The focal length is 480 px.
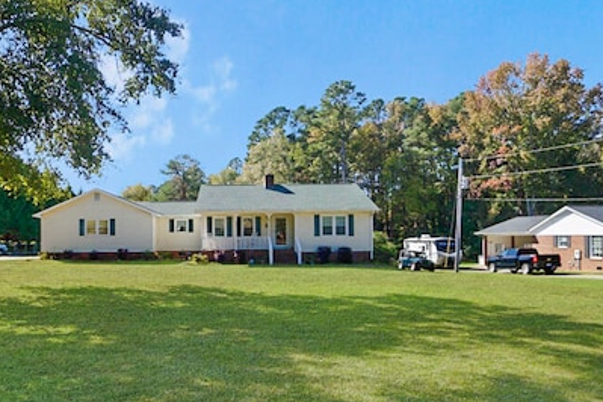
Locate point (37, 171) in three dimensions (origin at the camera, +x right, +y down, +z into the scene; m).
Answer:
(-8.79, -0.99, 15.00)

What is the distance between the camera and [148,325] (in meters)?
8.47

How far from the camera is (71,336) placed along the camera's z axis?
24.0 feet

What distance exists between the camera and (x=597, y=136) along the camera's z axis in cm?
4560

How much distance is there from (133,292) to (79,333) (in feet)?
19.2

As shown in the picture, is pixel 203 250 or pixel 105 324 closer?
pixel 105 324

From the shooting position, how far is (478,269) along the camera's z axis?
31.2 metres

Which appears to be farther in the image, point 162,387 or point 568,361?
point 568,361

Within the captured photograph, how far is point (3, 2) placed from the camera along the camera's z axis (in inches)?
462

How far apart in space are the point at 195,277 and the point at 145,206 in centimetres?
1528

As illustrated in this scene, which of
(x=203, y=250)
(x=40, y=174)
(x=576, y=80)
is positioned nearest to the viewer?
(x=40, y=174)

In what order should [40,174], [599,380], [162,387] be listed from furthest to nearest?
1. [40,174]
2. [599,380]
3. [162,387]

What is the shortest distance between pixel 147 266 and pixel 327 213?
36.8 feet

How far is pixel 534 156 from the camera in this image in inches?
1732

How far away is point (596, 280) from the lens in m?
22.3

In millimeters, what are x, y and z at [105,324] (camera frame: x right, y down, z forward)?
(-3672, 2300, 8444)

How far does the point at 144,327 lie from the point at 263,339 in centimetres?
235

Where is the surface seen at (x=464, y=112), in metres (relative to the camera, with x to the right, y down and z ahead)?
(15.39, -8.39, 49.72)

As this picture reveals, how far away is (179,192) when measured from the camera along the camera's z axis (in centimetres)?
6156

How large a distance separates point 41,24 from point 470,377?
12322mm

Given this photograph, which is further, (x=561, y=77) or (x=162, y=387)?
(x=561, y=77)

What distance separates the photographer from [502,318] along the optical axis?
10.6 metres

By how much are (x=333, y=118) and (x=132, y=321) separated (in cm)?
4271
